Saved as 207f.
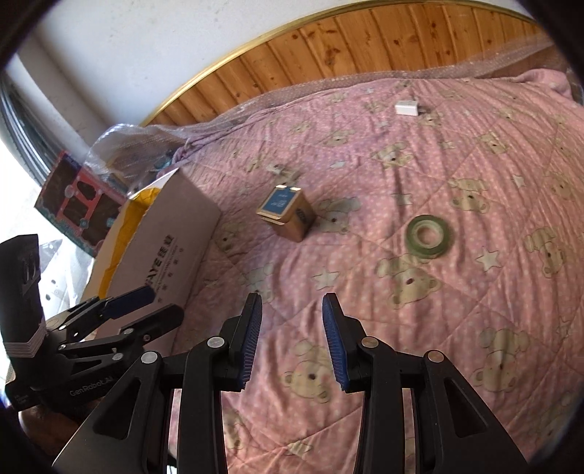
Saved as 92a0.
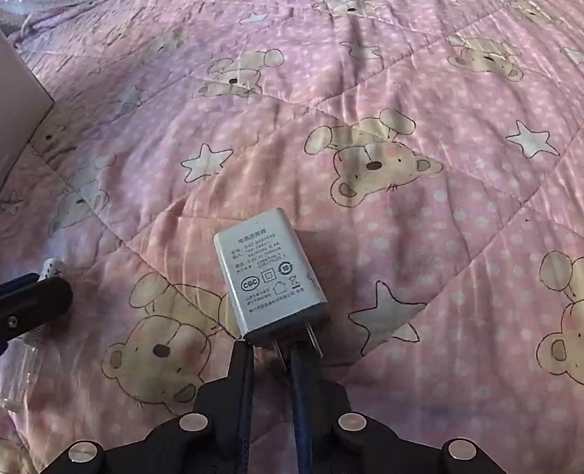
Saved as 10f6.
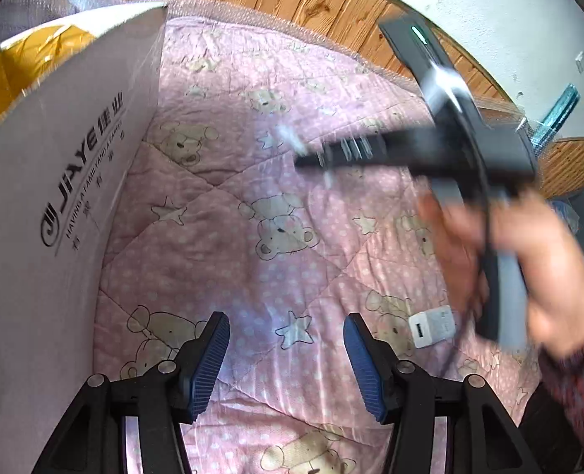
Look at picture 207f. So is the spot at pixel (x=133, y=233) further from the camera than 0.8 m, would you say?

No.

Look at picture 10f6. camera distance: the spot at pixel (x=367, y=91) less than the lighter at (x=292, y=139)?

No.

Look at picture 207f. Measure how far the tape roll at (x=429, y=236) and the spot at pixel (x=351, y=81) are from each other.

Straight line: 0.479 m.

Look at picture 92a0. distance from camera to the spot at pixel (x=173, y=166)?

It's 0.192 m away.

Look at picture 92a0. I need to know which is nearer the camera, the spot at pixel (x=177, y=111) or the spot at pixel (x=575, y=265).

The spot at pixel (x=575, y=265), it seems.

